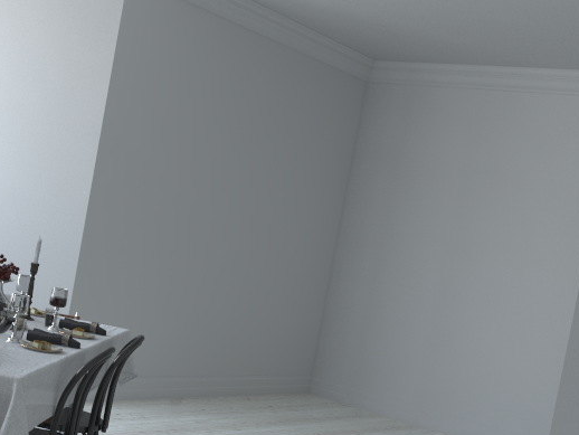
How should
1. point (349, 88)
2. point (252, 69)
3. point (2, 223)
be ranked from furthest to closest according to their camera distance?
point (349, 88)
point (252, 69)
point (2, 223)

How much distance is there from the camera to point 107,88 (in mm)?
7212

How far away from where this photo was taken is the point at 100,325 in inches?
214

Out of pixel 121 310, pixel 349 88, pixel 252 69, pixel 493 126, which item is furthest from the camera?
pixel 349 88

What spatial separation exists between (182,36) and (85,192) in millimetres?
1506

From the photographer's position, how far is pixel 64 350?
4331 mm

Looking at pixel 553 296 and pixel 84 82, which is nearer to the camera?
pixel 84 82

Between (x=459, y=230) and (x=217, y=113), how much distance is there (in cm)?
258

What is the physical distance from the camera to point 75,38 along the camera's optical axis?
23.4 ft

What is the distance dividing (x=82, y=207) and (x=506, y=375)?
4056 mm

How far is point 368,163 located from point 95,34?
3.54 meters

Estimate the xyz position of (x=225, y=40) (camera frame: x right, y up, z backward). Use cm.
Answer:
(-53, 144, -819)

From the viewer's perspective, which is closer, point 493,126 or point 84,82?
point 84,82

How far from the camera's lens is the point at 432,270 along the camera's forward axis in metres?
9.33

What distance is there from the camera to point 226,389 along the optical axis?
28.9 feet

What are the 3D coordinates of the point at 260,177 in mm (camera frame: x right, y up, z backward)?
(-255, 354, -8817)

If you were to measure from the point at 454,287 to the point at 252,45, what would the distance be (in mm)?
2876

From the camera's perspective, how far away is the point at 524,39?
7.89 metres

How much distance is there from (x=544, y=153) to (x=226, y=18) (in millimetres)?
3029

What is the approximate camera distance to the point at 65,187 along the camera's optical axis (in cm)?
715

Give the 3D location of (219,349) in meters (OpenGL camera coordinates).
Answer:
(-0.62, -1.16, -8.68)

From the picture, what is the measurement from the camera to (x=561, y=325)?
28.1 feet
